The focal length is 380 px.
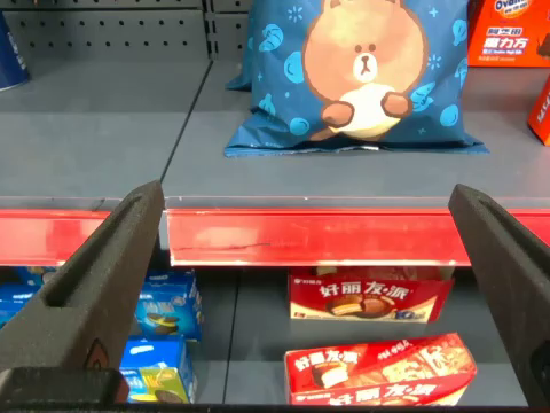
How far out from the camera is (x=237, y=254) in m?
0.27

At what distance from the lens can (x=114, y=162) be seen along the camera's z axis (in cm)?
30.5

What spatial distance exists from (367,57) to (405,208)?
108 millimetres

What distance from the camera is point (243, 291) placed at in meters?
0.69

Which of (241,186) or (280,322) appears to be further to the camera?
(280,322)

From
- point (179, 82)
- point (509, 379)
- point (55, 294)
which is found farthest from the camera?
point (509, 379)

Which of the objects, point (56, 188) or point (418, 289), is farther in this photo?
point (418, 289)

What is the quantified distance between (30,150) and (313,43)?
253 millimetres

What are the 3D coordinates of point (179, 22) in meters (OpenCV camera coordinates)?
(-0.122, -0.234, 0.477)

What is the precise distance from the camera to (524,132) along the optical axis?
0.33m

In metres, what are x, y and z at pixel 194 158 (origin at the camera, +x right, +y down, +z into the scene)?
(-0.066, -0.039, 0.306)

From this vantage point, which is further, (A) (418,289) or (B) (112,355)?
(A) (418,289)

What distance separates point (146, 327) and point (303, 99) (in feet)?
1.54

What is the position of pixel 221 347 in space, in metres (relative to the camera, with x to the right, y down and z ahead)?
(-0.087, 0.229, 0.613)

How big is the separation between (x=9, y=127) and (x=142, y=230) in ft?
1.11

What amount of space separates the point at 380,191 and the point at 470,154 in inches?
3.74

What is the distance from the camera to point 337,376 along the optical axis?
18.28 inches

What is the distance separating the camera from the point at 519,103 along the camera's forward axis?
1.212ft

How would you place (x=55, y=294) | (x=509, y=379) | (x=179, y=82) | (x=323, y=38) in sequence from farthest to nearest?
1. (x=509, y=379)
2. (x=179, y=82)
3. (x=323, y=38)
4. (x=55, y=294)

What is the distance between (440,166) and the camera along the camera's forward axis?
290mm

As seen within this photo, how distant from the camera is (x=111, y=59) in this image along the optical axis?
0.50 metres

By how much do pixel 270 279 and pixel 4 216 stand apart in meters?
0.49

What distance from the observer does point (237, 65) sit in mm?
472
